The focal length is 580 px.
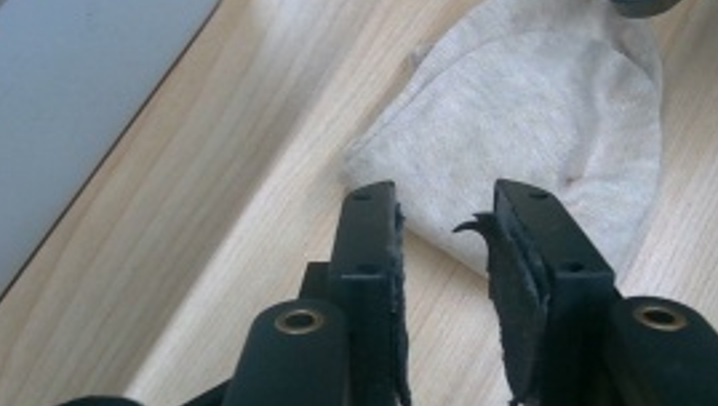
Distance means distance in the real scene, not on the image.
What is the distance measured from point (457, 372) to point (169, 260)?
0.094 meters

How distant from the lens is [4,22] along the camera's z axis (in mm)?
119

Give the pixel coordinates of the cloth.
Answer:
(548,108)

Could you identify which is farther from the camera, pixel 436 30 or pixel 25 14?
pixel 436 30

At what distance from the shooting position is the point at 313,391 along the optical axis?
0.200ft

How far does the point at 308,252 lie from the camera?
0.597 ft

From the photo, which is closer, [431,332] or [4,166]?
[4,166]

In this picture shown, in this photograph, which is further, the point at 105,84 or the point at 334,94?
the point at 334,94

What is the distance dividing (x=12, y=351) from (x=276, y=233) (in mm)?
82

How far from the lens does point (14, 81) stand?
5.10 inches

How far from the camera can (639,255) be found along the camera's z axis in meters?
0.184

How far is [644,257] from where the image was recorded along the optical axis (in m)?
0.184

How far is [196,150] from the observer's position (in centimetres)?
19.0

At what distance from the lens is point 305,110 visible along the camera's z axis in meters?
0.195

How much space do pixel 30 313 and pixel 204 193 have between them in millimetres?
60

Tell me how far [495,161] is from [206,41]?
105 mm

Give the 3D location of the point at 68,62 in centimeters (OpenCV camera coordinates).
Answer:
(-6.8, -3.3, 14.3)

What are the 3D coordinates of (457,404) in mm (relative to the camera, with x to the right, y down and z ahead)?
(30, 61, 170)
